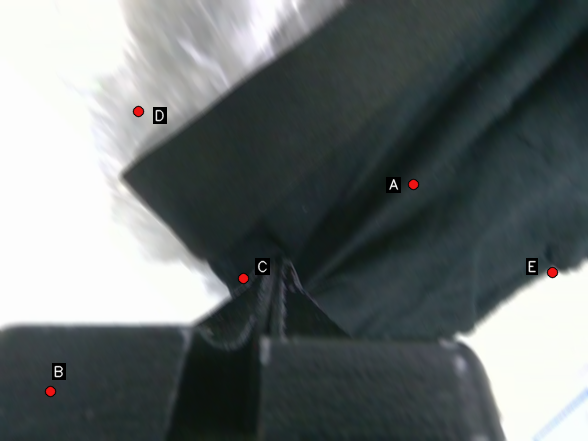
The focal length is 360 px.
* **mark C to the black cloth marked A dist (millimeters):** 80
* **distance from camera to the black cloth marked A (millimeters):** 149
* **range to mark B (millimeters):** 30
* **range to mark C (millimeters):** 144
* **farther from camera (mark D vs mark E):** mark E
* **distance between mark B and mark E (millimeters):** 263
